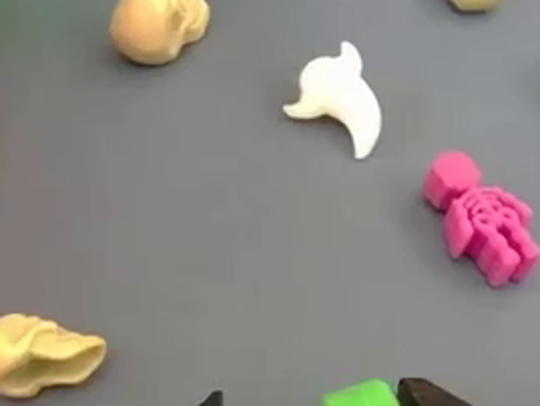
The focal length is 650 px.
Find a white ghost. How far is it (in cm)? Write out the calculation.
Position in the image: (336, 93)
Edge pixels: (302, 69), (380, 118)
Size in the image = √((380 - 302)² + (118 - 69)²) = 92 px
Real size ≈ 2.6 cm
Depth = focal length × real size / size in the image = 650 × 2.6 / 92 = 18.4 cm
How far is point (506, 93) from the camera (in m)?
0.193
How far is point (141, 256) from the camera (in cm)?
15.5
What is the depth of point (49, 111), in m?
0.186
